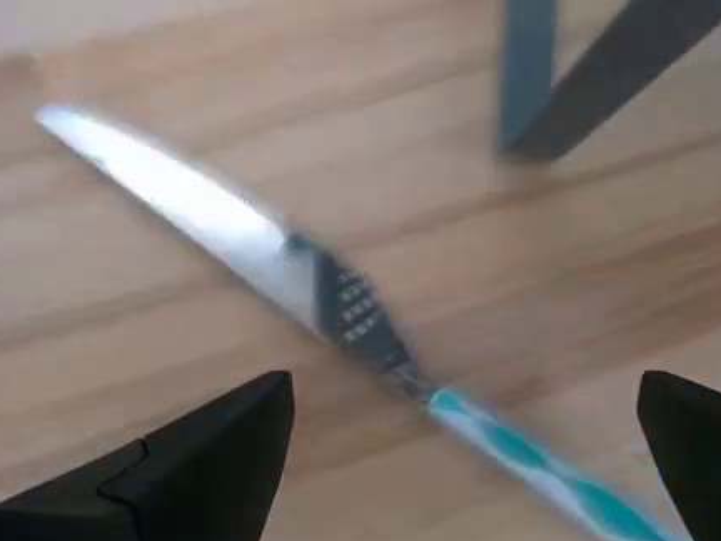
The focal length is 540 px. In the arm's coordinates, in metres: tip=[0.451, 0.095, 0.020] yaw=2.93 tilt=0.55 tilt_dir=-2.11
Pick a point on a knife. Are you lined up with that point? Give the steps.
Knife: pixel (368, 326)
Spot straight below the gripper: (446, 399)
Error right in the image ≈ -0.019 m
Error up in the image ≈ 0.017 m
Image right, in the arm's axes = (cos(yaw), sin(yaw)) = (cos(2.93), sin(2.93)) = (-0.978, 0.210)
Image up, in the arm's axes = (-sin(yaw), cos(yaw)) = (-0.210, -0.978)
Move = error right × image right + error up × image up = -0.019 × (-0.978, 0.210) + 0.017 × (-0.210, -0.978) = (0.015, -0.021) m
New position = tip + move = (0.451, 0.095) + (0.015, -0.021) = (0.466, 0.074) m
Distance to move = √(0.015² + (-0.021)²) = 0.026 m
Lined up (within 0.02 m)? 0.026 ≥ 0.02, so no
